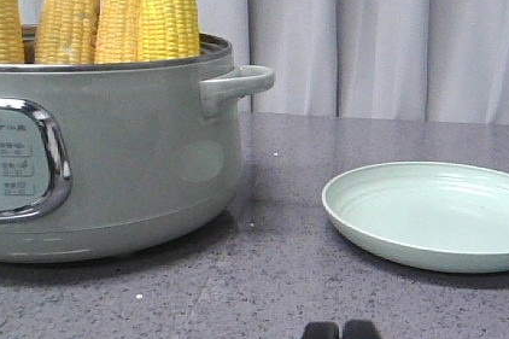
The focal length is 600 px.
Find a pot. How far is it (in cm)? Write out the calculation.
Position in the image: (86, 162)
Endpoints: (104, 64), (125, 253)
Apparent span = √((125 − 104)² + (253 − 64)²) = 190 px
True span ≈ 12.1 cm
Depth = focal length × true span ÷ apparent span = 600 × 12.1 ÷ 190 = 38.2 cm
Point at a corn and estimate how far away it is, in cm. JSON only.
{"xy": [68, 27], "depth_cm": 48.9}
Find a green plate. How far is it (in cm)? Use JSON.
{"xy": [454, 217], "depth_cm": 50.7}
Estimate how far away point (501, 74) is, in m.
0.837
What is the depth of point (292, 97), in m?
0.869
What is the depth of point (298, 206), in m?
0.529
